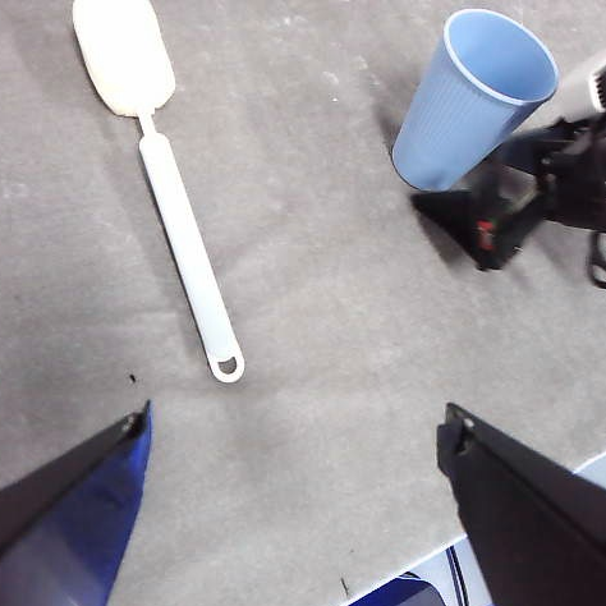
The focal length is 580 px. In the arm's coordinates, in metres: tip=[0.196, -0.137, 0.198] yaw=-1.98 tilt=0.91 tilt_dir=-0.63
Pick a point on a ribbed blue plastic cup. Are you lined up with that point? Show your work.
Ribbed blue plastic cup: at (487, 63)
Going straight down, the gripper lands at: (196, 544)
Error right in the image ≈ 0.157 m
Error up in the image ≈ 0.292 m
Image right, in the arm's axes = (cos(yaw), sin(yaw)) = (cos(-1.98), sin(-1.98)) = (-0.398, -0.917)
Image up, in the arm's axes = (-sin(yaw), cos(yaw)) = (0.917, -0.398)
Move = error right × image right + error up × image up = 0.157 × (-0.398, -0.917) + 0.292 × (0.917, -0.398) = (0.205, -0.260) m
New position = tip + move = (0.196, -0.137) + (0.205, -0.260) = (0.401, -0.397) m
Distance to move = √(0.205² + (-0.260)²) = 0.331 m
Lined up (within 0.02 m)? 0.331 ≥ 0.02, so no
